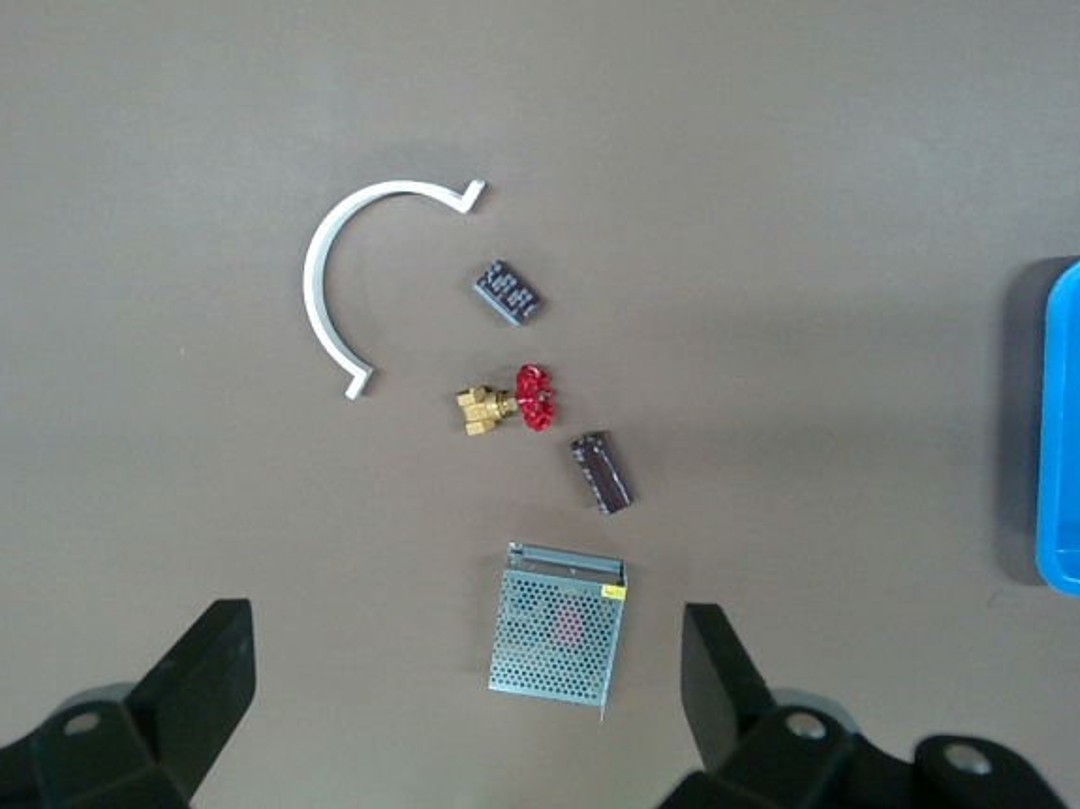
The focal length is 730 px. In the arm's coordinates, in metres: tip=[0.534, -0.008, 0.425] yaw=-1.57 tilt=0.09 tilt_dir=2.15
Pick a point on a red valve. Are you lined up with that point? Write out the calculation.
Red valve: at (534, 396)
Spot straight below the gripper: (538, 377)
Error right in the image ≈ -0.003 m
Error up in the image ≈ -0.013 m
Image right, in the arm's axes = (cos(yaw), sin(yaw)) = (cos(-1.57), sin(-1.57)) = (0.001, -1.000)
Image up, in the arm's axes = (-sin(yaw), cos(yaw)) = (1.000, 0.001)
Move = error right · image right + error up · image up = -0.003 · (0.001, -1.000) + (-0.013) · (1.000, 0.001) = (-0.013, 0.003) m
New position = tip + move = (0.534, -0.008) + (-0.013, 0.003) = (0.521, -0.005) m
Length of the move = √((-0.013)² + 0.003²) = 0.013 m
Lined up (within 0.02 m)? 0.013 < 0.02, so yes
